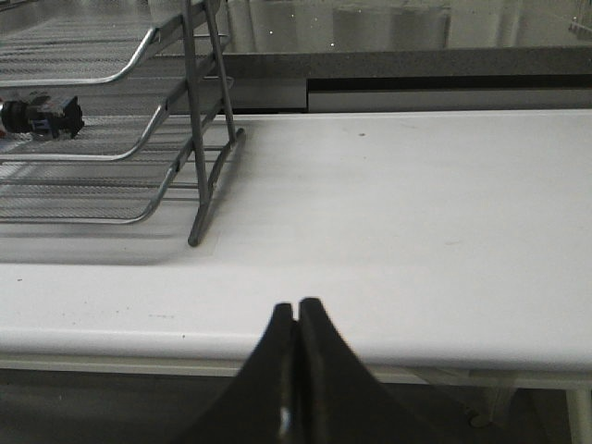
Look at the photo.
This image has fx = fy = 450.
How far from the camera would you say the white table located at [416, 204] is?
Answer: About 48.7 cm from the camera.
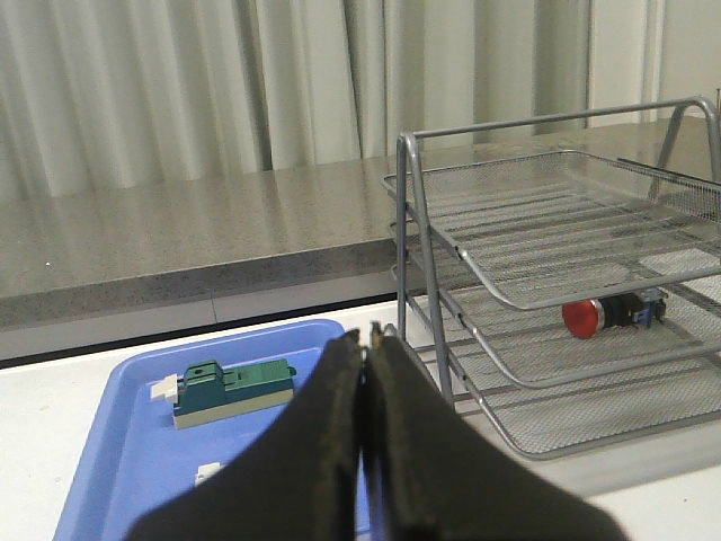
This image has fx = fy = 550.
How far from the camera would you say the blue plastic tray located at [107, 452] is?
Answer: About 49.4 cm from the camera.
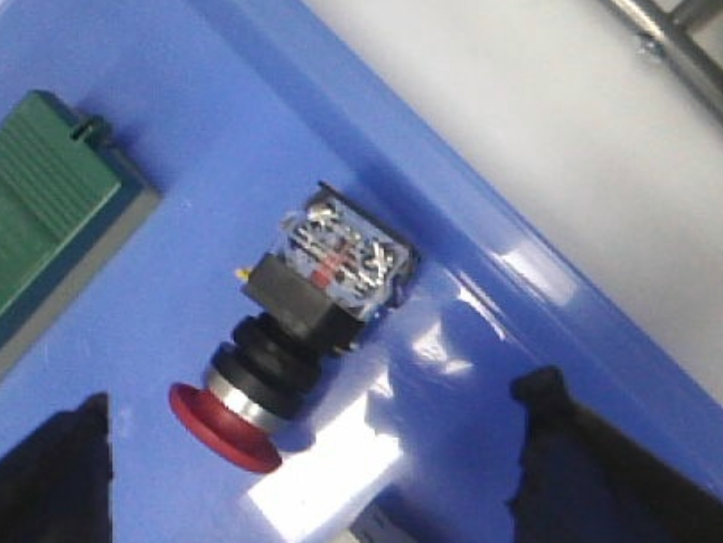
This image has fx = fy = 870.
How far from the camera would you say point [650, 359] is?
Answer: About 22.0 cm from the camera.
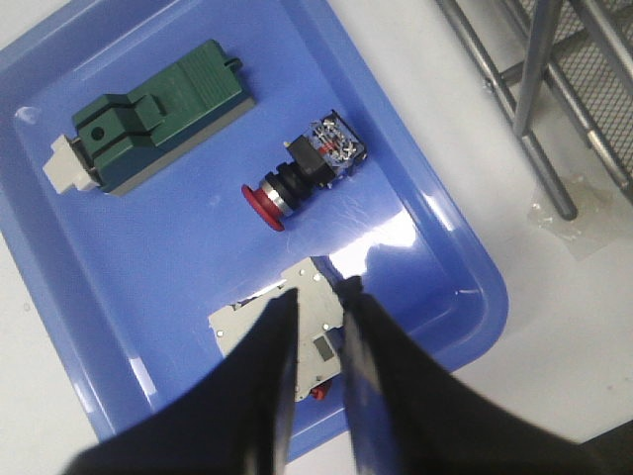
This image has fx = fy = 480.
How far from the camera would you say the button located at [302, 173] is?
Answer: About 29.5 cm from the camera.
